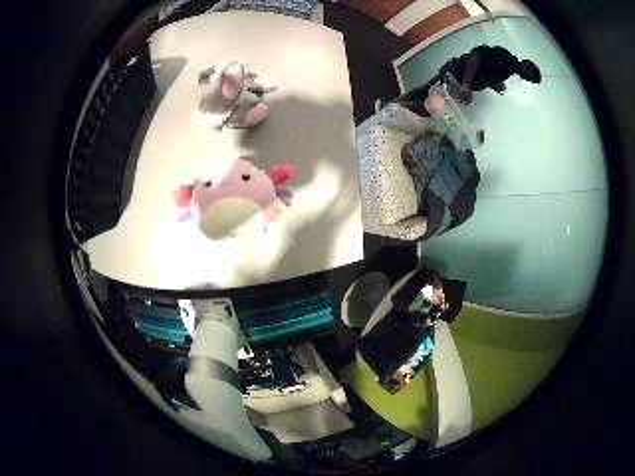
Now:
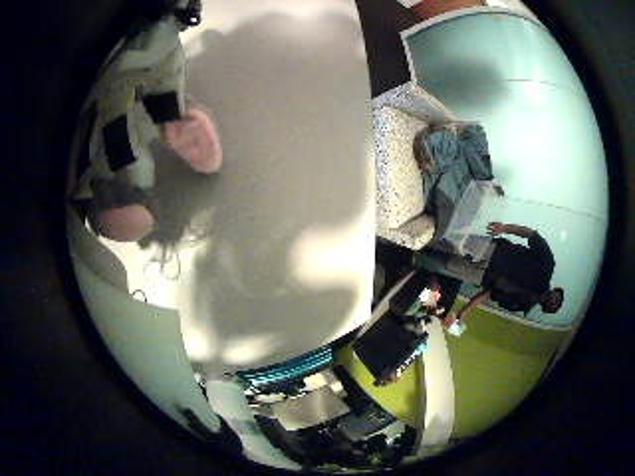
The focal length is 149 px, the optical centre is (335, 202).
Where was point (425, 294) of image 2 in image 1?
[427, 290]
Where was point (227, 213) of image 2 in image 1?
[281, 144]
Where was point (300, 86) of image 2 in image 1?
[316, 100]
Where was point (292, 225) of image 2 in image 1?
[311, 156]
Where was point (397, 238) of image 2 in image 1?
[393, 233]
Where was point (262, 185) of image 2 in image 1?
[299, 136]
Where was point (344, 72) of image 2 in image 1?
[336, 94]
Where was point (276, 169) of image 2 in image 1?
[305, 131]
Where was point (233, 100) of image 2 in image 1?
[287, 101]
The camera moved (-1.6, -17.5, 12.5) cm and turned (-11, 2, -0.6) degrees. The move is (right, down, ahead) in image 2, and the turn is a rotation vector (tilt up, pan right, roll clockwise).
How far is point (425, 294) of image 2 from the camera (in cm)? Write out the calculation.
Match in image 1: (427, 290)
Lens distortion: too large to triangulate
Depth by eye ≈ 76.2 cm
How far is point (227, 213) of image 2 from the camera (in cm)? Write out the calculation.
Match in image 1: (281, 144)
Lens distortion: too large to triangulate
Depth by eye ≈ 11.6 cm
